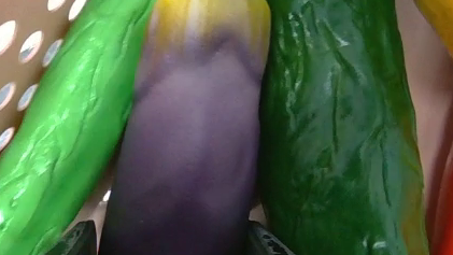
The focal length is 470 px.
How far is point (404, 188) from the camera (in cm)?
11.7
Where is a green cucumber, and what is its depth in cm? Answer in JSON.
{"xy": [341, 169], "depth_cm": 11.6}
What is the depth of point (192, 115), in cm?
11.4
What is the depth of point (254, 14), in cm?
11.7
